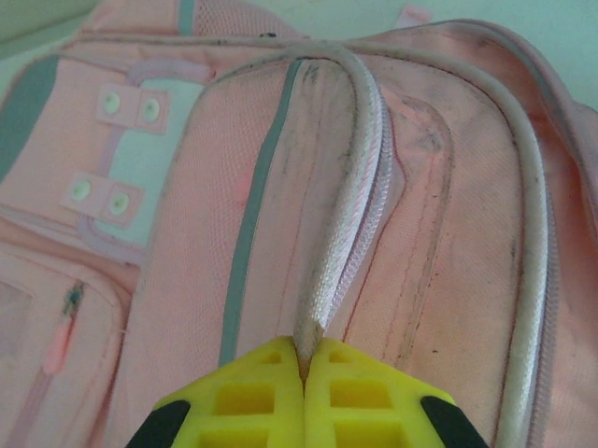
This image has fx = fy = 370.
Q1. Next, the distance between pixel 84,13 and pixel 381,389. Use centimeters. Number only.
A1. 44.6

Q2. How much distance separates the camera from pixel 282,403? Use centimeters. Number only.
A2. 6.3

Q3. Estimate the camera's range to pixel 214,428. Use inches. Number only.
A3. 2.3

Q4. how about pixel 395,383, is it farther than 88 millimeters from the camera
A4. no

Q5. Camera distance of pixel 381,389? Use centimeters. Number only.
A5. 6.9

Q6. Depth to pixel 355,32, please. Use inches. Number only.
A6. 12.9

